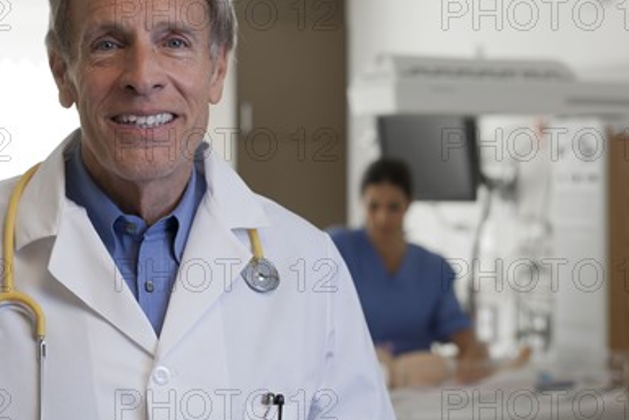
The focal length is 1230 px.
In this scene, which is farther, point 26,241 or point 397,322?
point 397,322

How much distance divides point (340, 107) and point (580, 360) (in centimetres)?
130

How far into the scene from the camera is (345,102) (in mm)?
3488

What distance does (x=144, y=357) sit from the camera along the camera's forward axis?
2.80ft

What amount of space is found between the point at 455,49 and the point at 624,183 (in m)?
0.87

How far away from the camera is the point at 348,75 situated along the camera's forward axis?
3.51m

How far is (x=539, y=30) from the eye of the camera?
2946 mm

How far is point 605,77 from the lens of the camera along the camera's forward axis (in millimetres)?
2709

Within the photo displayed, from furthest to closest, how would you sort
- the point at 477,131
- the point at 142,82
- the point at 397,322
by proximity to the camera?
the point at 477,131
the point at 397,322
the point at 142,82

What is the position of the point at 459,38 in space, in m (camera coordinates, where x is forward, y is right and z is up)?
(3.20, 0.38, 0.45)

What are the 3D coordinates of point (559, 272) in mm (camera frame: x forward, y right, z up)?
(2681, 530, -134)

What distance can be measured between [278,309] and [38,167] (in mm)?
209

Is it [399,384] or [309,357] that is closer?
[309,357]

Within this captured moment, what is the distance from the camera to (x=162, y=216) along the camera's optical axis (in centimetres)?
92

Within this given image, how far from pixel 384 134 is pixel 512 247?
49 centimetres

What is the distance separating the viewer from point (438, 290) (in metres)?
2.47

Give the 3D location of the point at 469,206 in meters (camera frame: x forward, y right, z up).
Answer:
(3.21, 0.40, 0.01)

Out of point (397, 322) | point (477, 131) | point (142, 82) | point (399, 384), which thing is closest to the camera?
point (142, 82)

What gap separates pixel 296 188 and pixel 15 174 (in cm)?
242

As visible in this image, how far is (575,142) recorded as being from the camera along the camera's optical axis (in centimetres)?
264

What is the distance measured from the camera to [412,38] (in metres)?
3.27

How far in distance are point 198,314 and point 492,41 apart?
7.74 feet

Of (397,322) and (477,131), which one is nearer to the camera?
(397,322)
